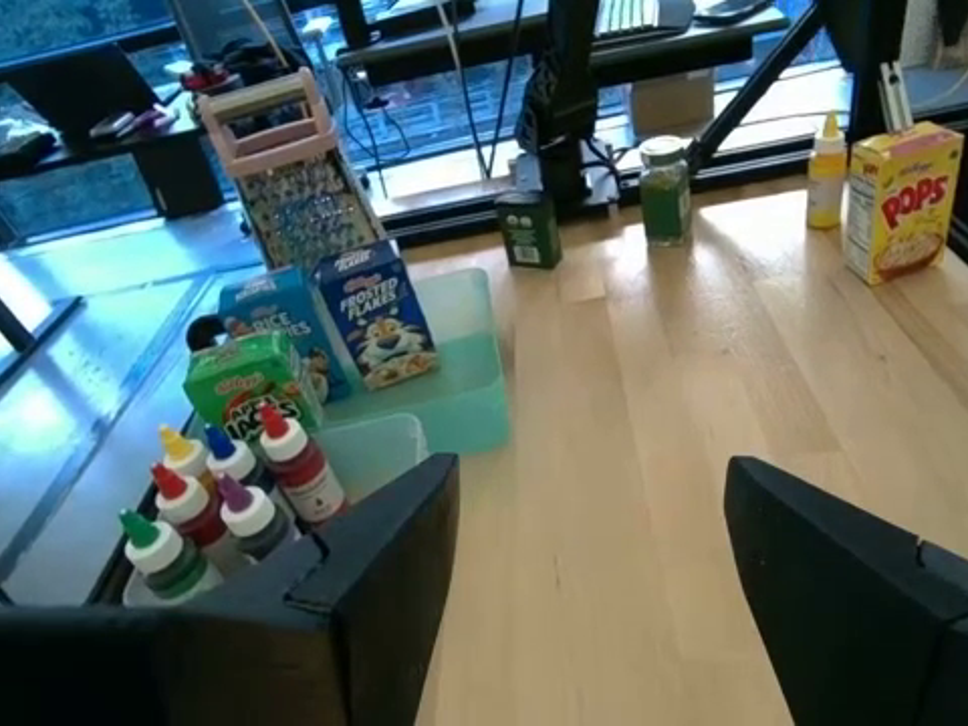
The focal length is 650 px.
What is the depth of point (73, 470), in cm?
196.4
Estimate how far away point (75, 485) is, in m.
1.910
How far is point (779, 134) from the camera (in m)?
0.841
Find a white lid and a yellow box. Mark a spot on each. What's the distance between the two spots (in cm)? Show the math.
White lid: pixel (150, 557), depth ≈ 37.8 cm
Yellow box: pixel (902, 162), depth ≈ 52.5 cm
Gap in the image plane ≈ 59.3 cm
Depth gap = 52.5 − 37.8 = 14.7 cm
Straight-line distance = √(gap in the image plane² + depth gap²) = √(59.3² + 14.7²) = 61.1 cm
